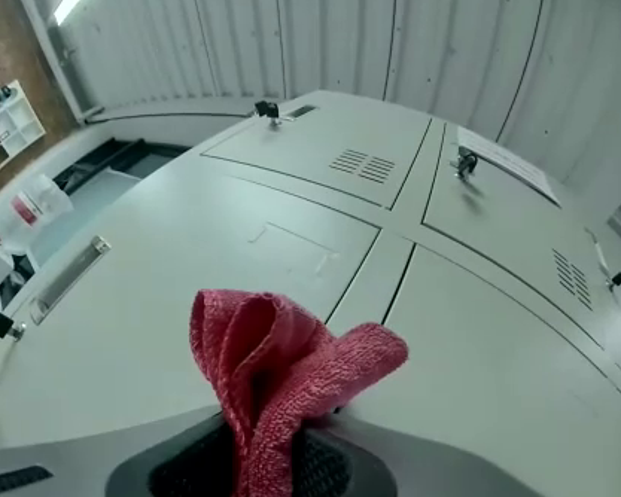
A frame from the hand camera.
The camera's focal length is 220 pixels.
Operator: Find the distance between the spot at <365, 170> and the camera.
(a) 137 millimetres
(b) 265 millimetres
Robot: (b) 265 millimetres
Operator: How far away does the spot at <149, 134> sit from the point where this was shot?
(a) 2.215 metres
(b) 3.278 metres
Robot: (a) 2.215 metres
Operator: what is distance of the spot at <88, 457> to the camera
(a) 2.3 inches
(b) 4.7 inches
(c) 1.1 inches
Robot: (a) 2.3 inches
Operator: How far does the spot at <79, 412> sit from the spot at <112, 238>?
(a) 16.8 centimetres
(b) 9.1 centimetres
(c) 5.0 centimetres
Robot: (a) 16.8 centimetres
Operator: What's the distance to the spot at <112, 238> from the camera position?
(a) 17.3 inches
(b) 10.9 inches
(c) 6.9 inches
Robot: (c) 6.9 inches
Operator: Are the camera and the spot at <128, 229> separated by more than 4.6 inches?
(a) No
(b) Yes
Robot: (b) Yes
